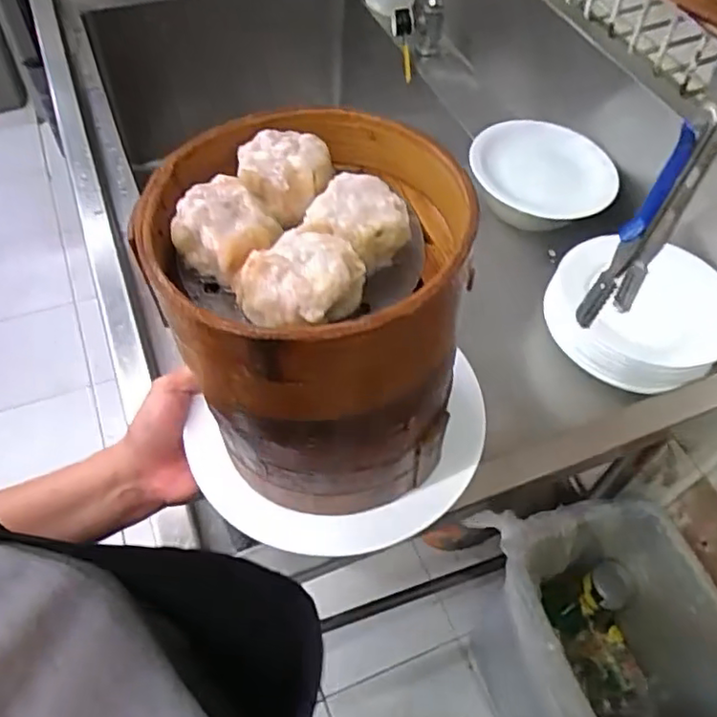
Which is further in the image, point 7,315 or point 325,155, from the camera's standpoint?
point 7,315

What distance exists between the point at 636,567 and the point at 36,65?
5.368ft

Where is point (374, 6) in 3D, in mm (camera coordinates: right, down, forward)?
(29, -642, 1149)

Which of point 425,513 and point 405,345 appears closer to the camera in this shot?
point 405,345

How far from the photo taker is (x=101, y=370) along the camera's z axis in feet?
5.388

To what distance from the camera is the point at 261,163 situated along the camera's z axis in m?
0.286

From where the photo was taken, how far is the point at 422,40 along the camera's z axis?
1057mm

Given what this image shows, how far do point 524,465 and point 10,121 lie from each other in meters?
2.101

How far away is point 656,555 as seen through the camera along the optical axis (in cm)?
100.4

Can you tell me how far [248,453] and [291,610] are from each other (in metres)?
0.088

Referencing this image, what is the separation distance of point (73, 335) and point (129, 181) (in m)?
0.961

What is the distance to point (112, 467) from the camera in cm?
39.6

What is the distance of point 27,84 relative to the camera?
2.065 metres

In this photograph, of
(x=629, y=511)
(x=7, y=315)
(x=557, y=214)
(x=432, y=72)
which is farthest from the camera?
(x=7, y=315)

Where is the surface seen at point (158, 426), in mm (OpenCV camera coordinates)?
(-126, 43, 397)

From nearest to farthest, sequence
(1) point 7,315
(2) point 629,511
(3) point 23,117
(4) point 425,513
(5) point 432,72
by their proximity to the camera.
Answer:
1. (4) point 425,513
2. (2) point 629,511
3. (5) point 432,72
4. (1) point 7,315
5. (3) point 23,117

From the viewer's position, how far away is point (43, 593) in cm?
26.3

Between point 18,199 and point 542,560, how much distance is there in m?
1.846

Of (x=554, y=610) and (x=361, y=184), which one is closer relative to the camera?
(x=361, y=184)

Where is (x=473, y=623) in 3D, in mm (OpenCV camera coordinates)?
(237, 547, 1299)

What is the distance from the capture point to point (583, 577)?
1097mm

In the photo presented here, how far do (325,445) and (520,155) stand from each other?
645 millimetres

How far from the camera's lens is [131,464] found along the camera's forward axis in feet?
1.300
